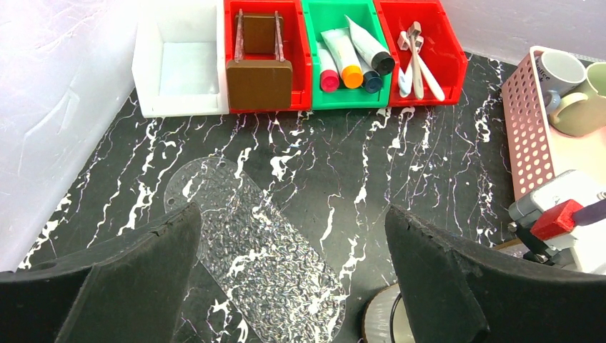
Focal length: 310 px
how far away is the spot at pixel (383, 232) from the camera in this shot
16.6 inches.
Can you tell if the spot at pixel (136, 221) is more than 20 inches away from the camera? Yes or no?
No.
In this picture, how far from the camera is the spot at pixel (553, 102)?
17.8 inches.
Depth to the spot at pixel (244, 63), please.
14.3 inches.
What's the depth of the spot at pixel (166, 306) in this frame?
4.3 inches.
Distance, the spot at pixel (553, 102) to the spot at pixel (244, 63)?
17.8 inches.
Which is nearest the camera out of the spot at pixel (141, 286) and the spot at pixel (486, 281)?
The spot at pixel (486, 281).
